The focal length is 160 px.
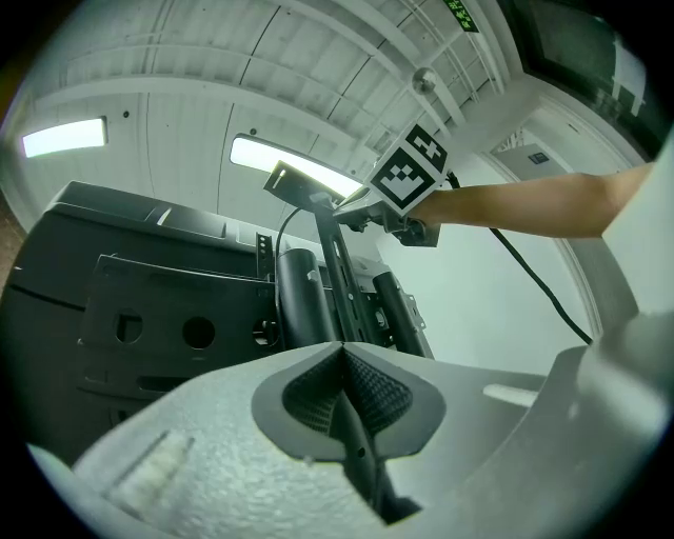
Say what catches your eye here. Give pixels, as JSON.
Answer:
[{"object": "cable", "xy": [539, 282]}]

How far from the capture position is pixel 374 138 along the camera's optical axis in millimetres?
1185

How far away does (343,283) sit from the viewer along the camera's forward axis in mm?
273

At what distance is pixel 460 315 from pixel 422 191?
1343mm

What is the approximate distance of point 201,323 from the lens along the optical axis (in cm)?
11.6

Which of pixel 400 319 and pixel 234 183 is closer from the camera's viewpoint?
pixel 400 319

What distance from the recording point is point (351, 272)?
305mm

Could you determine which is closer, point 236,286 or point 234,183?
point 236,286

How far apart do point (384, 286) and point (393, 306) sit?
44 mm

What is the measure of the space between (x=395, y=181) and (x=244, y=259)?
278 mm

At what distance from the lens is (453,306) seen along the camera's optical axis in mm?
1104

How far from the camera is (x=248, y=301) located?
15.4 centimetres

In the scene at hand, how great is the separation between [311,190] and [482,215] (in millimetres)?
425

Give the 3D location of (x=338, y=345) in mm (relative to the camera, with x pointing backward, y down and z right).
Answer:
(-101, 54, 0)

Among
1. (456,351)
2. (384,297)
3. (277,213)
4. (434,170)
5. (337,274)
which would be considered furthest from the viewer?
(277,213)

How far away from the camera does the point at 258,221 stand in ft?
5.65

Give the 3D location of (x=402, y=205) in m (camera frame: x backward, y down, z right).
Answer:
(-0.164, -0.069, 0.071)

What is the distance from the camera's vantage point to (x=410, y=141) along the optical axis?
118mm
